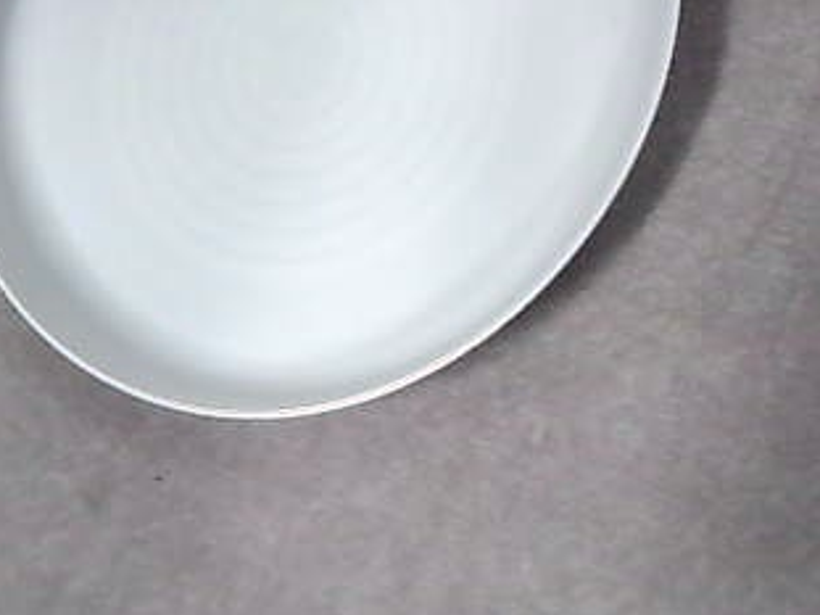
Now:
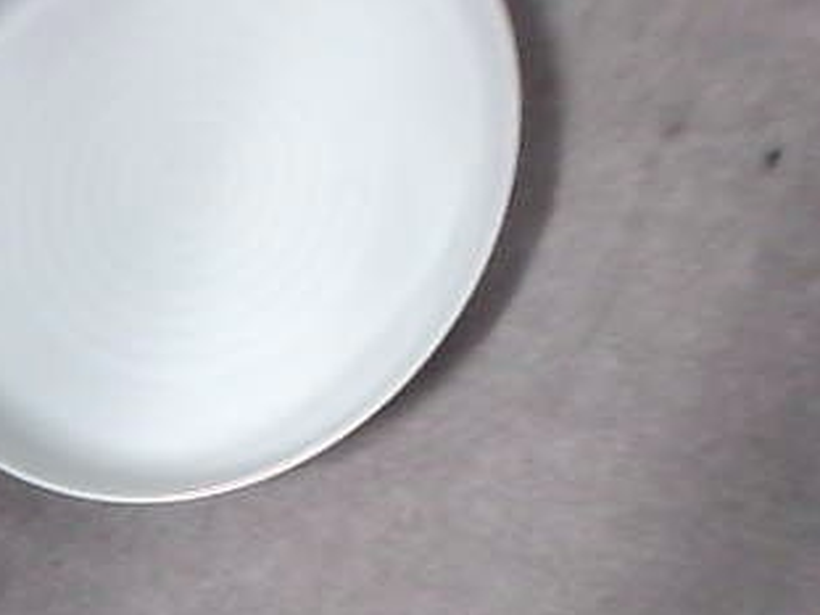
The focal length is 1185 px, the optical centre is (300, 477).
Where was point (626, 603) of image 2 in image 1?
[784, 540]
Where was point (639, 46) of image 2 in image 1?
out of view
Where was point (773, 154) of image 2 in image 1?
out of view
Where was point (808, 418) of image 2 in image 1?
out of view
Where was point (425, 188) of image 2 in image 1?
[569, 65]
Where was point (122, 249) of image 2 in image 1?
[228, 137]
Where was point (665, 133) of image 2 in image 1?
out of view
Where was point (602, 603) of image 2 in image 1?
[756, 539]
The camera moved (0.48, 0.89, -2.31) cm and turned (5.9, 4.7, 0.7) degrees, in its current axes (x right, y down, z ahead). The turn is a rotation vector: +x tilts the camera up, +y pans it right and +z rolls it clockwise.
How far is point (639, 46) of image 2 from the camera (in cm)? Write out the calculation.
Same point in image 1: out of view, so can't triangulate
Estimated depth ≈ 30.1 cm
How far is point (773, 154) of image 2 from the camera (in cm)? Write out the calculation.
Same point in image 1: out of view, so can't triangulate
Estimated depth ≈ 28.8 cm
